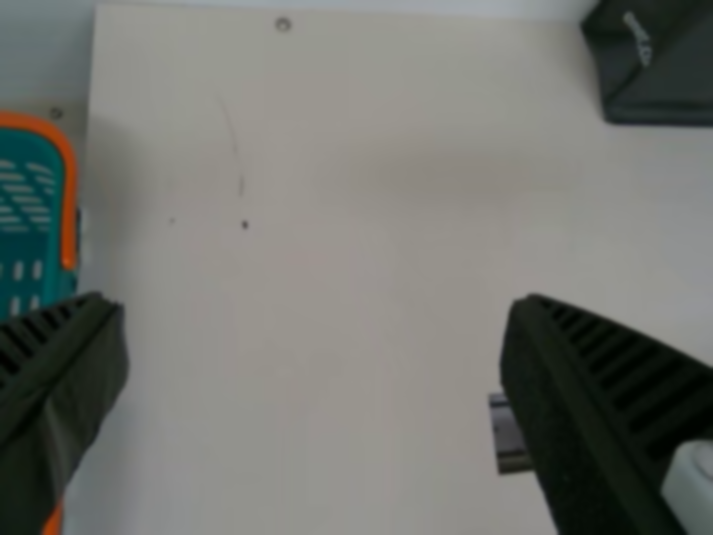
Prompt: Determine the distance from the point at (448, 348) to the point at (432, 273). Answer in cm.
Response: 6.4

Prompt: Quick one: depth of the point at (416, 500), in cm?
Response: 38.8

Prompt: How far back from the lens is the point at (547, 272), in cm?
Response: 46.3

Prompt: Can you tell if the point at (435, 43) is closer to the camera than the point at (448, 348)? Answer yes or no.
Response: no

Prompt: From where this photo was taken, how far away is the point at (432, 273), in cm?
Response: 44.4

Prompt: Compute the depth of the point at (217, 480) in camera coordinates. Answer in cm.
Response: 36.9

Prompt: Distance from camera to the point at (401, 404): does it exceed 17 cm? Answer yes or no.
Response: yes

